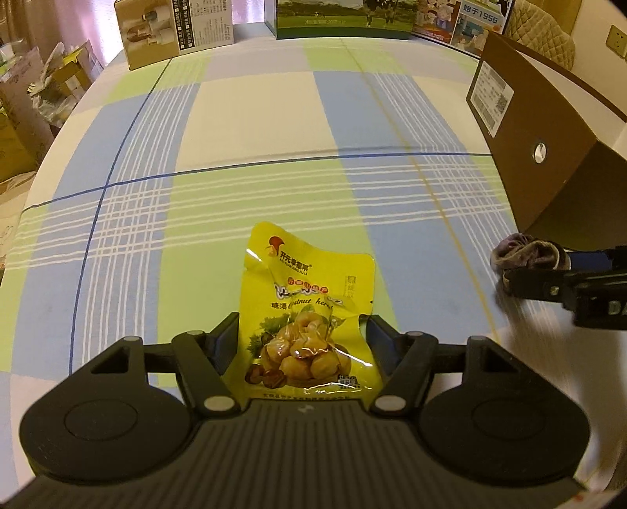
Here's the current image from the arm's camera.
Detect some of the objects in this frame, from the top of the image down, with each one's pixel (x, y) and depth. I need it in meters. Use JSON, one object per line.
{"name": "green box", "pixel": [286, 18], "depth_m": 0.369}
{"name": "brown cardboard box", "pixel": [152, 31], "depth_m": 0.308}

